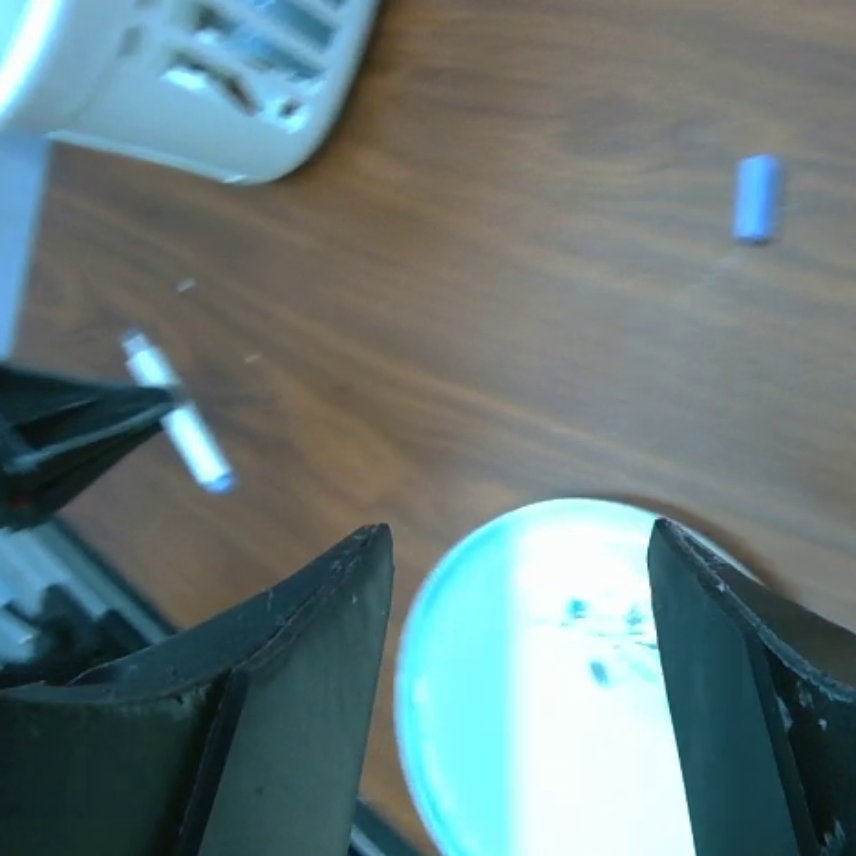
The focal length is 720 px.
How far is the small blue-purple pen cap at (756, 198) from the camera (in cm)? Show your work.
True size ≈ 3.3 cm
Edge pixels: (753, 243), (760, 155)
Apparent size = √((760 - 753)² + (243 - 155)²) = 88 px
Depth = focal length × true size / apparent size = 720 × 3.3 / 88 = 27.0 cm
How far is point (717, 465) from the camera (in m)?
0.294
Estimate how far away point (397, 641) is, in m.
0.385
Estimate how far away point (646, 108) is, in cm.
30.9
